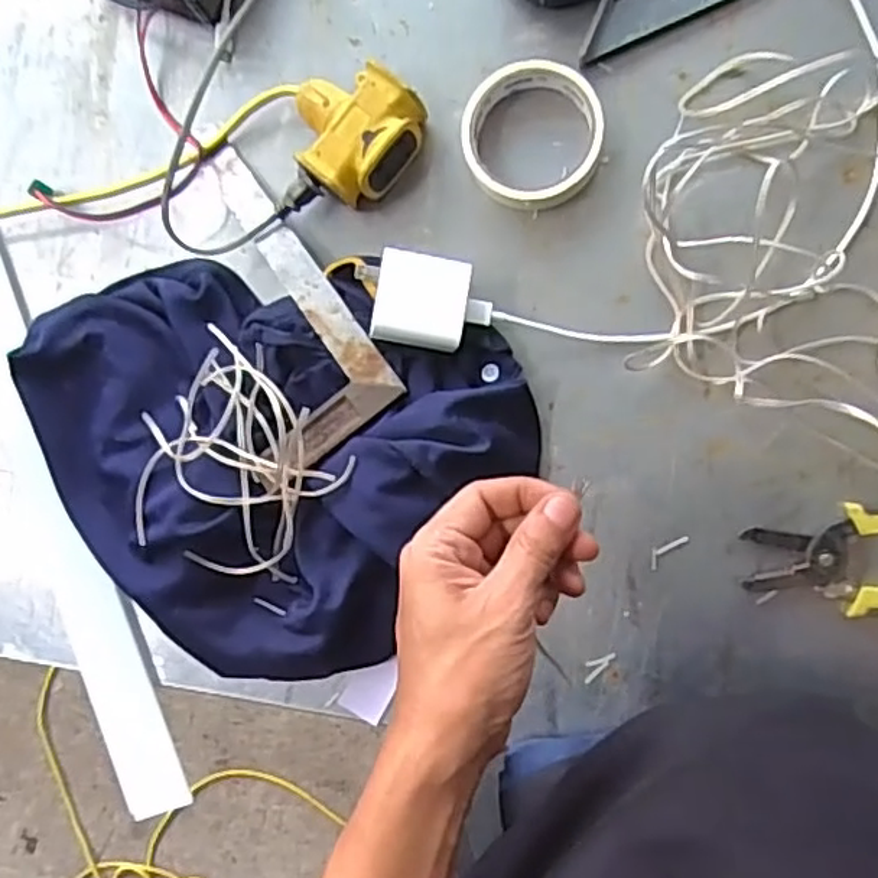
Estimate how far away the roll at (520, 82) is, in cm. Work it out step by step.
Opposite edges: (532, 58), (532, 210)
Actual span ≈ 10.0 cm
Span in the image = 210 − 58 = 152 px
Focal length ≈ 830 px
Distance from the camera = focal length × actual span ÷ span in the image = 830 × 10.0 ÷ 152 = 54.6 cm
